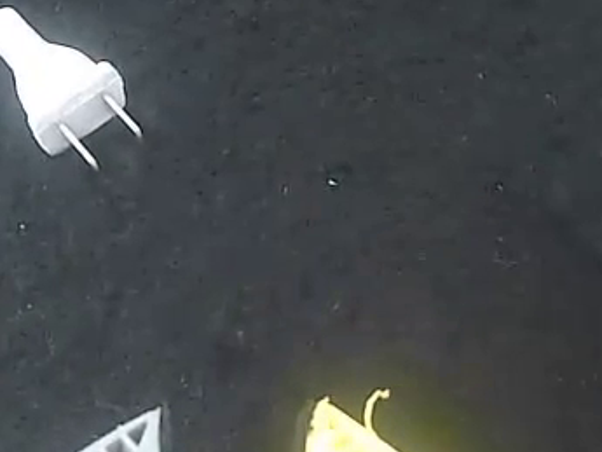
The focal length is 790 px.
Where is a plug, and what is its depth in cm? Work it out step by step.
Position in the image: (74, 95)
Edge pixels: (20, 101), (106, 61)
Apparent span = sqrt((106 - 20)**2 + (101 - 61)**2) = 95 px
True span ~ 2.3 cm
Depth = focal length * true span / apparent span = 790 * 2.3 / 95 = 19.1 cm
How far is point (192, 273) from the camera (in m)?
0.188
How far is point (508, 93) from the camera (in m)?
0.210
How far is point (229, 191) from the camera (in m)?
0.197
